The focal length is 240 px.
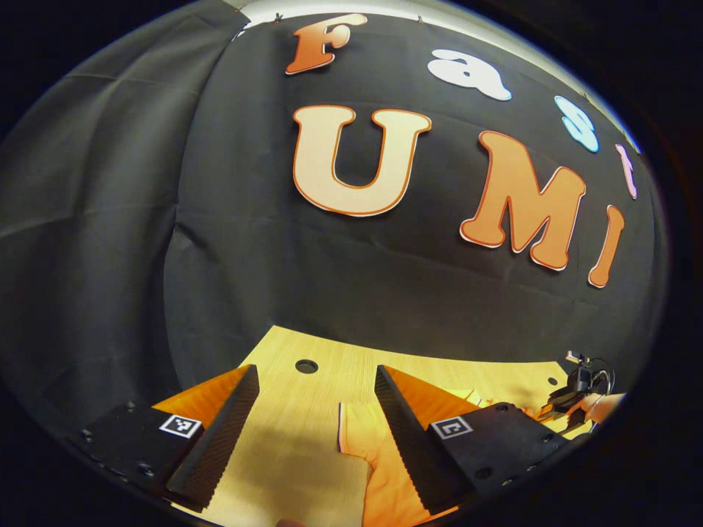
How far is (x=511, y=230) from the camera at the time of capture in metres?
0.46

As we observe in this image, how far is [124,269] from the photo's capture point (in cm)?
31.7

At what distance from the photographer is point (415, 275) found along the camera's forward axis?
55.5 centimetres

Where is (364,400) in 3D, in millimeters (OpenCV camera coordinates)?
(38, 329, 420)

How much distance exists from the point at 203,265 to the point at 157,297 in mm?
160

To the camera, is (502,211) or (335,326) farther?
(335,326)

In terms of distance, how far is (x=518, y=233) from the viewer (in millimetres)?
454

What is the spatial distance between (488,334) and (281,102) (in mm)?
932

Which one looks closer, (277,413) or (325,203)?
(277,413)

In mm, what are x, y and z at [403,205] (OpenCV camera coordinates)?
(120, -147, 502)

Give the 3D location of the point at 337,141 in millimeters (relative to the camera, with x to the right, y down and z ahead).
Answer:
(-23, -325, 482)

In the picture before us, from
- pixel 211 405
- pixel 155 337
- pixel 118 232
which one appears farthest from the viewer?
pixel 155 337

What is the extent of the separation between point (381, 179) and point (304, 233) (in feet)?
0.78

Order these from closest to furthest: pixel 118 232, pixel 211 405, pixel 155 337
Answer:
pixel 211 405
pixel 118 232
pixel 155 337

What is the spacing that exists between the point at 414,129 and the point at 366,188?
199mm

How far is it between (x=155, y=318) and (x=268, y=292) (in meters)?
0.33

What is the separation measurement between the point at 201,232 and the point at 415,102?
62.9 cm

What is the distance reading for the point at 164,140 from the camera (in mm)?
329

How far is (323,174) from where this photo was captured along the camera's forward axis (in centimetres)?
51.2

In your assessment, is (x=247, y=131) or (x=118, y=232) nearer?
(x=118, y=232)

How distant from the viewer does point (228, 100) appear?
1.307 ft

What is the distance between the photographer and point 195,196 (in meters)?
0.45

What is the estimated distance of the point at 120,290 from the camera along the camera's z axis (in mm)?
310
